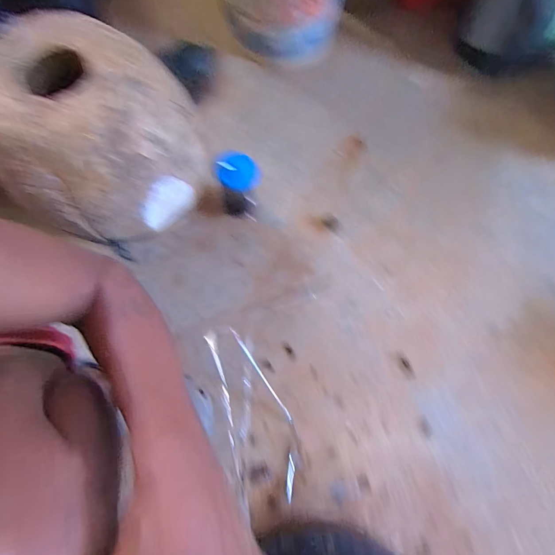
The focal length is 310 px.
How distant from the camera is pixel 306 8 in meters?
0.694

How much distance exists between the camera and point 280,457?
533 mm

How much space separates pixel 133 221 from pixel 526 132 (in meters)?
1.137

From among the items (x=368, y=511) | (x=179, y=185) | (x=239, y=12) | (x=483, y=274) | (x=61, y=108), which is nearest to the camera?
(x=61, y=108)

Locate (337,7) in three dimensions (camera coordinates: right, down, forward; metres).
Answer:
(0.139, -0.629, 0.714)

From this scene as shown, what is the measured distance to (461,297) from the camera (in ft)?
2.062

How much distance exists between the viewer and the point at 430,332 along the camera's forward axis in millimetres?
617

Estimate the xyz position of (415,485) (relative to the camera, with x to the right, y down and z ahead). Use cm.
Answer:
(23.7, 35.8, 53.2)

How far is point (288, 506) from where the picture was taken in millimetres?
503

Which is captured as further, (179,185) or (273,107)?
(273,107)

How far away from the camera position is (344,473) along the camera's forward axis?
530mm

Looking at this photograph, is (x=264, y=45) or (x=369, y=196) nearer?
(x=369, y=196)

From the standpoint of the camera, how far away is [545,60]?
827mm

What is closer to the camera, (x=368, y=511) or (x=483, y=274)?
(x=368, y=511)

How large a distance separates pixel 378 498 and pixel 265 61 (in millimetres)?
1004

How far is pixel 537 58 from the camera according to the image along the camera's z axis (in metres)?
0.830

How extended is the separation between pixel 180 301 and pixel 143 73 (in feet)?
1.242

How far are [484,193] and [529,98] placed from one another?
1.507 ft

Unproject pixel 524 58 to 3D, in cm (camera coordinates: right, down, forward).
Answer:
(67.0, -59.6, 84.0)

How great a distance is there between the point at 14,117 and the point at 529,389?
3.077ft

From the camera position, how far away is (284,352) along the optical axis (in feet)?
1.956

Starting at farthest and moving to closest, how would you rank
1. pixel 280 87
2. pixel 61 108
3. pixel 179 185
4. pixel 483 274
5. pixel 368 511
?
pixel 280 87
pixel 483 274
pixel 368 511
pixel 179 185
pixel 61 108

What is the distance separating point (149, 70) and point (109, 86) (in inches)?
2.38
